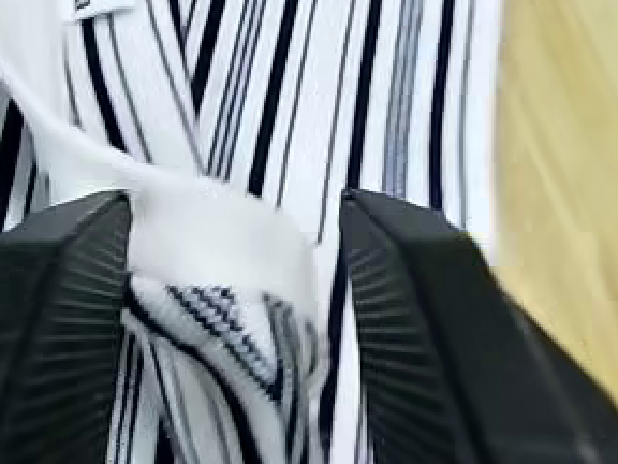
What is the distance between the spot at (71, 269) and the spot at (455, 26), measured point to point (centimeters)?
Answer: 12.3 centimeters
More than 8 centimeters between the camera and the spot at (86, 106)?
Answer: Yep
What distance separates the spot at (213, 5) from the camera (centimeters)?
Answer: 15.1 centimeters
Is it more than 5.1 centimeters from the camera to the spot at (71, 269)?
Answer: Yep
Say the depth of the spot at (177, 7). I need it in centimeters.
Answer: 14.2 centimeters
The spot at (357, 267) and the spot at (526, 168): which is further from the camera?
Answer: The spot at (526, 168)
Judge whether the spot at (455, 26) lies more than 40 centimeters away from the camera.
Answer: Nope
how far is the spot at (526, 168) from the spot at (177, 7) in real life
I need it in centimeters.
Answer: 8.9 centimeters
